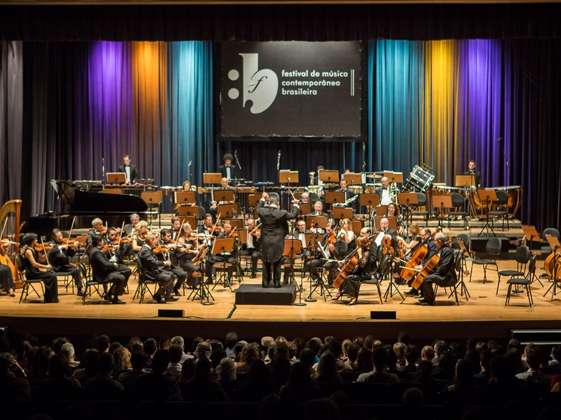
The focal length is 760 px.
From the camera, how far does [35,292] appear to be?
12.2 metres

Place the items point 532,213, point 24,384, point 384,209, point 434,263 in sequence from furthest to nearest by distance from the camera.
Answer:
point 532,213, point 384,209, point 434,263, point 24,384

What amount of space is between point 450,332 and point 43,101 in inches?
494

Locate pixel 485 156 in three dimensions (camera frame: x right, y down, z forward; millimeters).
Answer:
(5201, -1358, 19269)

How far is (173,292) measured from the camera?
1251 cm

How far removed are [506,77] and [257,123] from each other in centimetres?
633

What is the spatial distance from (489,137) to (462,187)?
247 centimetres

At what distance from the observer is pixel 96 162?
65.8 feet

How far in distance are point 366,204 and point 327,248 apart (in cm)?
246

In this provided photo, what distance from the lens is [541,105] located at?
17.5 m

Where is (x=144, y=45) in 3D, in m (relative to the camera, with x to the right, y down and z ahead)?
(-3.59, -4.34, 19.98)

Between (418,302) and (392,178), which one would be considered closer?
(418,302)

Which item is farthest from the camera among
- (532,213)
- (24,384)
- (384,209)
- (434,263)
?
(532,213)

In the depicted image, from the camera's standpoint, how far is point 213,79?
19692mm

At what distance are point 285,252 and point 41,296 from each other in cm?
402

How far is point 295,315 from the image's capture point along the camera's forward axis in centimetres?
1065

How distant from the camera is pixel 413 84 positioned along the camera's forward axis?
65.0 feet

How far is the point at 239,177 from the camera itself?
19.3 metres

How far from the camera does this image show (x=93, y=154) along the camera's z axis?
789 inches

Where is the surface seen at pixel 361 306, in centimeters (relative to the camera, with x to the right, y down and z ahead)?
(122, 146, 1147)

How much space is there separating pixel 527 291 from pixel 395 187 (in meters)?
5.74

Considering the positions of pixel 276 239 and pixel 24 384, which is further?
pixel 276 239

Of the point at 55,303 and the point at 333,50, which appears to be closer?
the point at 55,303
